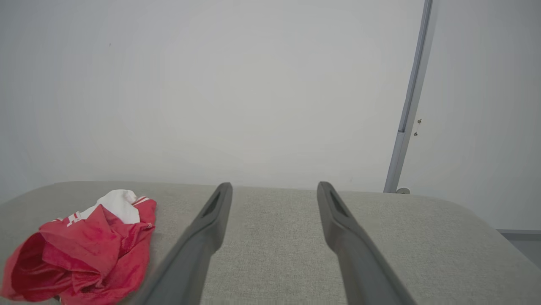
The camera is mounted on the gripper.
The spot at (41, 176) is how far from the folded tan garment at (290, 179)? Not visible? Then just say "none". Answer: none
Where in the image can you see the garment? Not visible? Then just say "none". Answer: (84, 249)
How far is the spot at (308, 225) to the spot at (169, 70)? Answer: 537 millimetres
